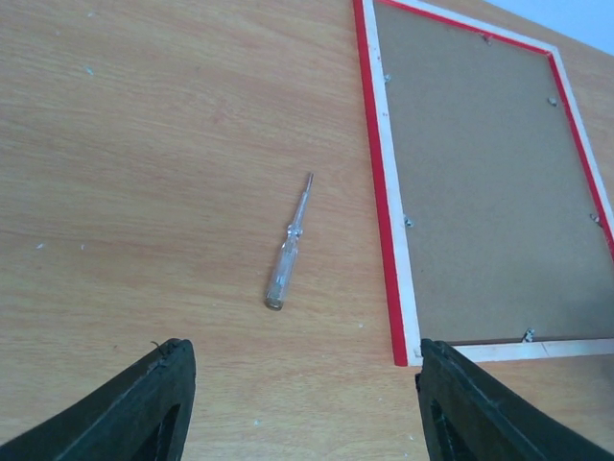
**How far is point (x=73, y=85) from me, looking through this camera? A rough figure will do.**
I'd say 305 millimeters.

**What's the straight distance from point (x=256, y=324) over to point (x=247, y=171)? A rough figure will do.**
roughly 133 millimeters

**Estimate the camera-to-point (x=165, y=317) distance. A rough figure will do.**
That's 273 millimeters.

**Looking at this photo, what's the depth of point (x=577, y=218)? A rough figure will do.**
The depth is 469 millimeters.

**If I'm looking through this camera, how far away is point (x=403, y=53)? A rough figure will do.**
460 millimeters, roughly.

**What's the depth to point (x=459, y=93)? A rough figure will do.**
471 millimeters or so.

